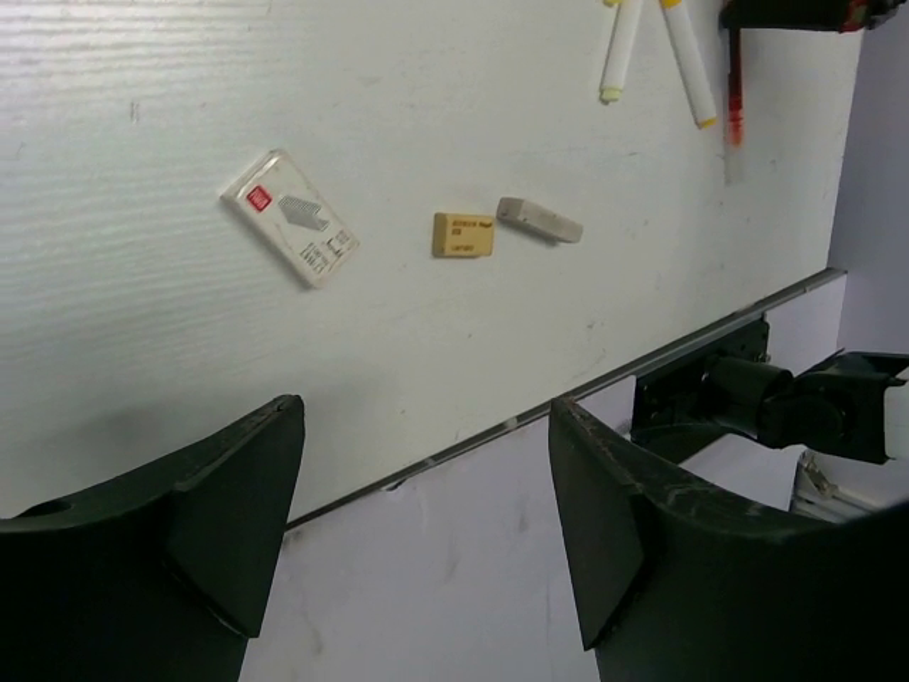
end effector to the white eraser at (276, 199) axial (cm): 11.3
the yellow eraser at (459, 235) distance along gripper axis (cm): 15.1
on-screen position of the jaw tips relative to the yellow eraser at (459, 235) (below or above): below
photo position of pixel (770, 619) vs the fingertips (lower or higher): lower
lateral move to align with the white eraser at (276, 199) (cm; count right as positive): -6.6
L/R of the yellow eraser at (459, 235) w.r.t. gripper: right
